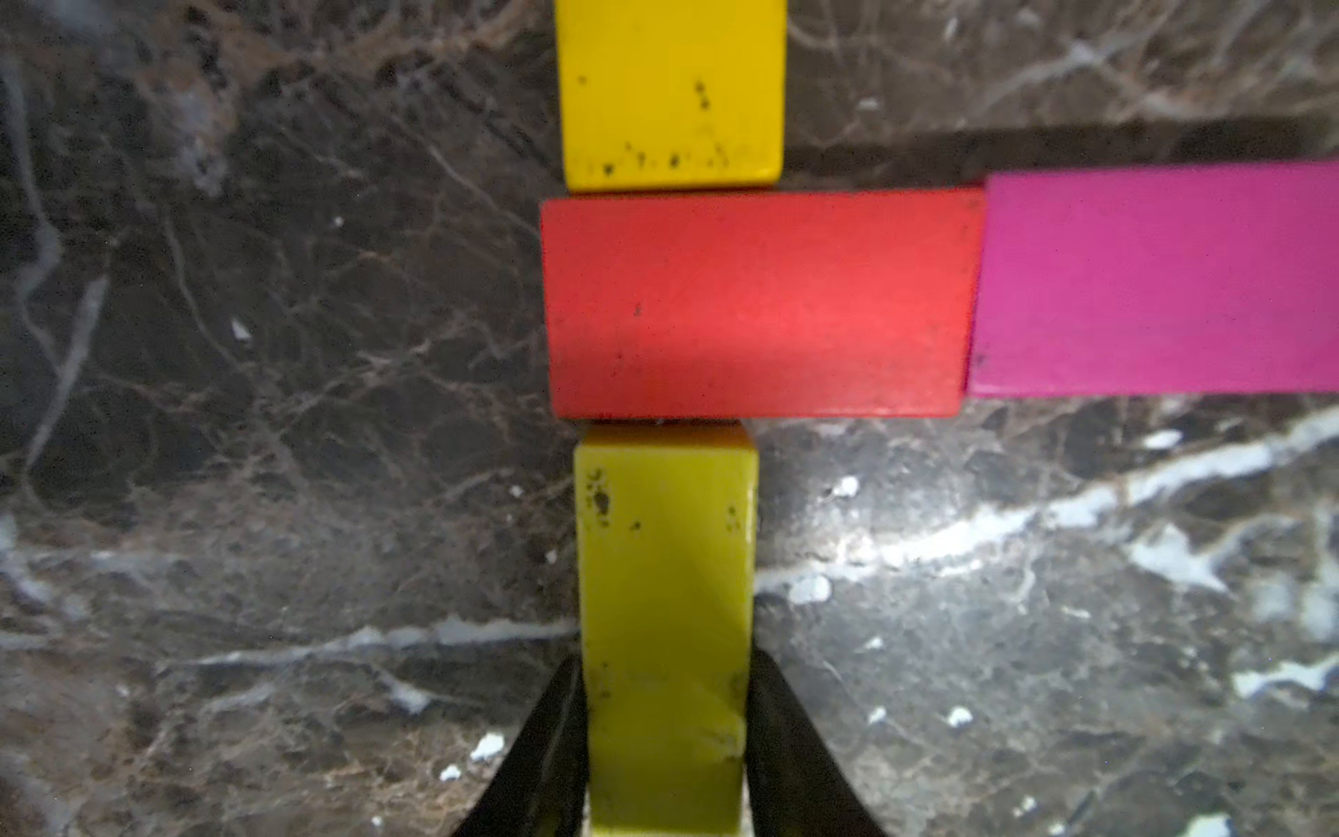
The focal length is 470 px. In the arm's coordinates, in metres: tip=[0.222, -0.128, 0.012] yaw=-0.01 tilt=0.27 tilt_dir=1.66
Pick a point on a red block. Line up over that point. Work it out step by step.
Red block: pixel (746, 303)
Going straight down, the gripper lands at: (658, 671)
Gap right in the image ≈ 0.012 m
Gap up in the image ≈ 0.069 m
Image right, in the arm's axes = (cos(yaw), sin(yaw)) = (cos(-0.01), sin(-0.01)) = (1.000, -0.010)
Image up, in the arm's axes = (-sin(yaw), cos(yaw)) = (0.010, 1.000)
Move = gap right * image right + gap up * image up = 0.012 * (1.000, -0.010) + 0.069 * (0.010, 1.000) = (0.013, 0.069) m
New position = tip + move = (0.222, -0.128) + (0.013, 0.069) = (0.235, -0.059) m
Distance to move = sqrt(0.013^2 + 0.069^2) = 0.070 m
Already lined up (within 0.02 m)? 0.070 >= 0.02, so no
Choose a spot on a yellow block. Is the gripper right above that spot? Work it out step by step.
Yellow block: pixel (667, 483)
Going straight down, the gripper lands at: (658, 671)
Gap right in the image ≈ 0.002 m
Gap up in the image ≈ 0.044 m
Image right, in the arm's axes = (cos(yaw), sin(yaw)) = (cos(-0.01), sin(-0.01)) = (1.000, -0.010)
Image up, in the arm's axes = (-sin(yaw), cos(yaw)) = (0.010, 1.000)
Move = gap right * image right + gap up * image up = 0.002 * (1.000, -0.010) + 0.044 * (0.010, 1.000) = (0.002, 0.044) m
New position = tip + move = (0.222, -0.128) + (0.002, 0.044) = (0.224, -0.084) m
Distance to move = sqrt(0.002^2 + 0.044^2) = 0.044 m
Lined up (within 0.02 m)? 0.044 >= 0.02, so no
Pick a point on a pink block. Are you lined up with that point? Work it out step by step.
Pink block: pixel (1160, 280)
Going straight down, the gripper lands at: (658, 671)
Gap right in the image ≈ 0.068 m
Gap up in the image ≈ 0.072 m
Image right, in the arm's axes = (cos(yaw), sin(yaw)) = (cos(-0.01), sin(-0.01)) = (1.000, -0.010)
Image up, in the arm's axes = (-sin(yaw), cos(yaw)) = (0.010, 1.000)
Move = gap right * image right + gap up * image up = 0.068 * (1.000, -0.010) + 0.072 * (0.010, 1.000) = (0.069, 0.071) m
New position = tip + move = (0.222, -0.128) + (0.069, 0.071) = (0.291, -0.057) m
Distance to move = sqrt(0.069^2 + 0.071^2) = 0.099 m
Lined up (within 0.02 m)? 0.099 >= 0.02, so no
